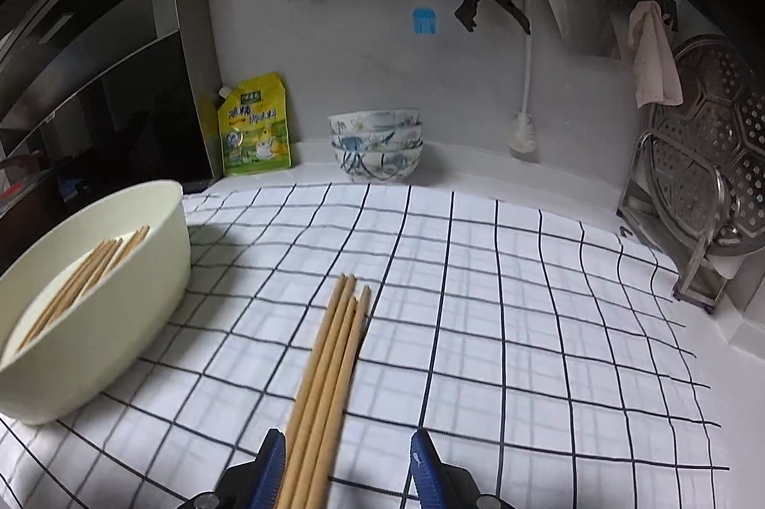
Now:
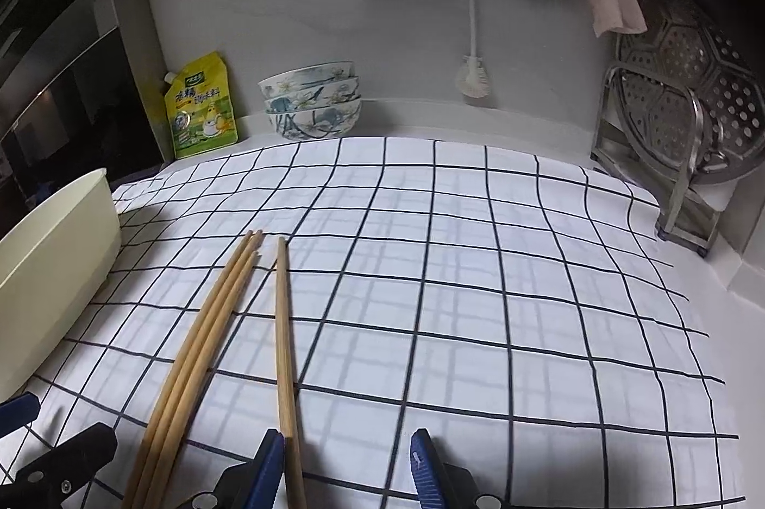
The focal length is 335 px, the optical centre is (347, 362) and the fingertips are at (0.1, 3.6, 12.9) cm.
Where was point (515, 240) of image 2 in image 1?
[566, 305]
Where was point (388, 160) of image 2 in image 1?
[454, 214]
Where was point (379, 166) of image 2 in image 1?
[447, 219]
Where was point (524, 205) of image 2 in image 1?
[570, 270]
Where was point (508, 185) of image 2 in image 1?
[556, 249]
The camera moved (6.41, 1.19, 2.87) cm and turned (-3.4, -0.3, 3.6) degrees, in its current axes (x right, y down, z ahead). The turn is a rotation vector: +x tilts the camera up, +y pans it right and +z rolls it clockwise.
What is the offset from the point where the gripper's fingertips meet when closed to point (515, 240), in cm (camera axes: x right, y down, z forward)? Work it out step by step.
Same point in image 1: (566, 305)
Lens distortion: too large to triangulate
Estimated depth ≈ 19.9 cm
Right of the camera ≈ 11.6 cm
Down from the camera ≈ -8.5 cm
From the fingertips = (right, down, depth) - fingertips = (11.6, -8.5, 19.9) - (0.1, 3.6, 12.9) = (11.5, -12.1, 7.0) cm
Would closing now pinch that exact spot? no
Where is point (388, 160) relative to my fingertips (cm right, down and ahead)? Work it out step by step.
Same point in image 1: (454, 214)
Lens distortion: too large to triangulate
Estimated depth ≈ 27.0 cm
Right of the camera ≈ 3.8 cm
Down from the camera ≈ -18.9 cm
From the fingertips = (right, down, depth) - fingertips = (3.8, -18.9, 27.0) - (0.1, 3.6, 12.9) = (3.7, -22.5, 14.1) cm
Would closing now pinch that exact spot? no
